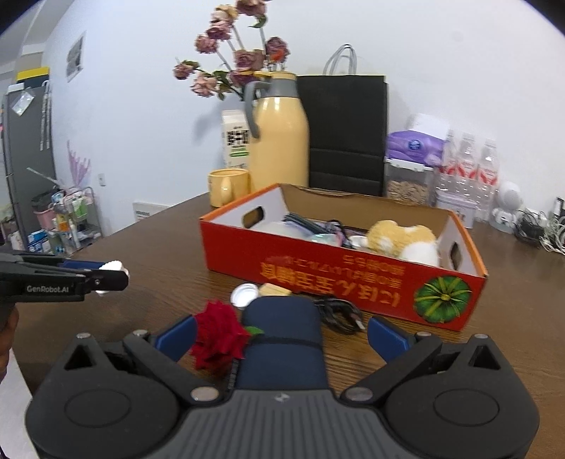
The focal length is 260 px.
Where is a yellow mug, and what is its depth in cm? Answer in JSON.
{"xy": [226, 185], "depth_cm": 53.1}
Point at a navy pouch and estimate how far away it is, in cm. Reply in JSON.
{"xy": [283, 343], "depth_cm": 19.4}
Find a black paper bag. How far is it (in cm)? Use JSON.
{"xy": [348, 131], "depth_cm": 57.5}
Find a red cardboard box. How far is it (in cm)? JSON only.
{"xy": [335, 279], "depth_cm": 26.3}
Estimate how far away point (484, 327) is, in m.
0.230
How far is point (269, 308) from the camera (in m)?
0.235
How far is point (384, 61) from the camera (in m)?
0.532
